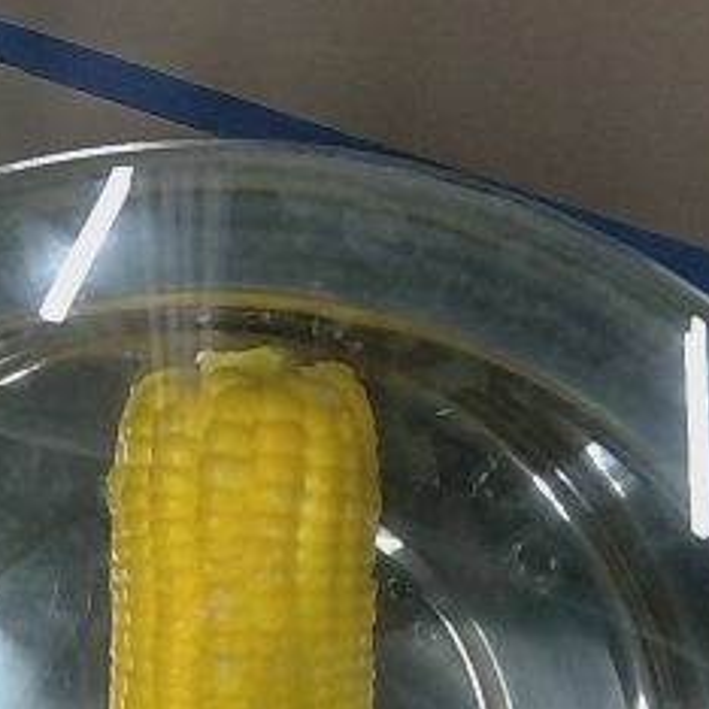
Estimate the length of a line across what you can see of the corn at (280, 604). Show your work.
Physical span ≈ 4.7 cm
Opposite edges: (113, 600), (373, 607)
Span in pixels = √((373 − 113)² + (607 − 600)²) = 260 px
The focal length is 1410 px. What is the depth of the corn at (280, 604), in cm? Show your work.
Depth = focal length × physical span ÷ span in pixels = 1410 × 4.7 ÷ 260 = 25.5 cm
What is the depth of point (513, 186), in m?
0.333
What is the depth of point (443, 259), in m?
0.205
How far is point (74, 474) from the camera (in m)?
0.286
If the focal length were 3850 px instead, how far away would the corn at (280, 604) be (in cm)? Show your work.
Depth = focal length × physical span ÷ span in pixels = 3850 × 4.7 ÷ 260 = 69.6 cm
